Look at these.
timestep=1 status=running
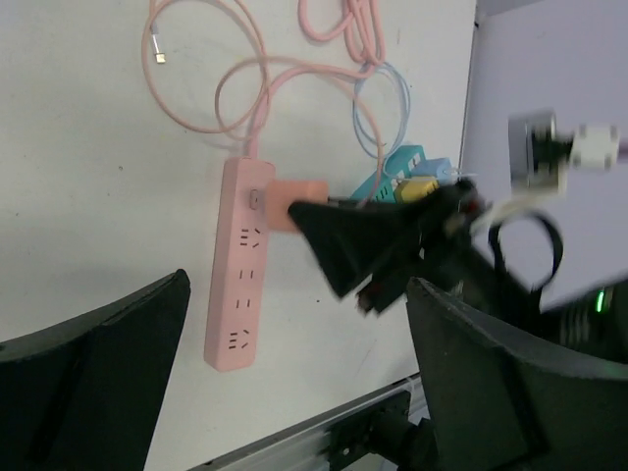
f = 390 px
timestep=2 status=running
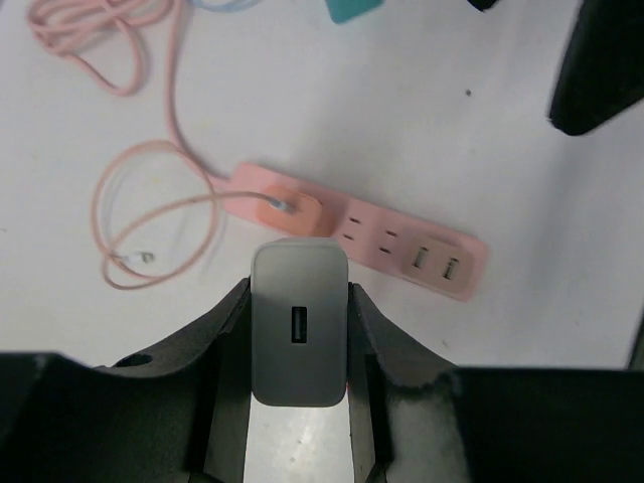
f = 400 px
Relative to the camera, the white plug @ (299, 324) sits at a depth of 12.7 cm.
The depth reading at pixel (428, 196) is 30.3 cm.
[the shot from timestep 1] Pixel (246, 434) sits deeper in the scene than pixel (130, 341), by 31.9 cm.
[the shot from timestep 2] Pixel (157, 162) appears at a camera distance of 37.0 cm.
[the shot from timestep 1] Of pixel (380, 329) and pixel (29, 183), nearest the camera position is pixel (29, 183).
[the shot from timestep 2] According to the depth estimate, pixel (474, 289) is 26.0 cm from the camera.
